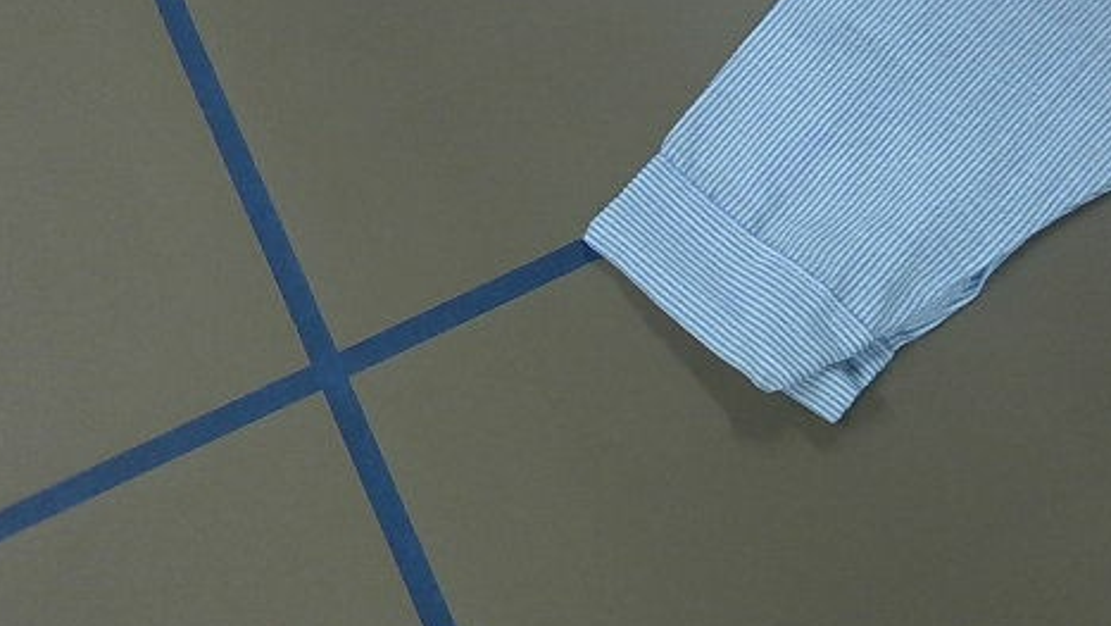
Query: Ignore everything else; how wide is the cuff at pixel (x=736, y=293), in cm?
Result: Roughly 4.2 centimeters.
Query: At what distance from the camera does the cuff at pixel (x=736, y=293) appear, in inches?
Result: Roughly 15.7 inches.
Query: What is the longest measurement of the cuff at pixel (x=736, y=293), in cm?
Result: Roughly 11.3 centimeters.
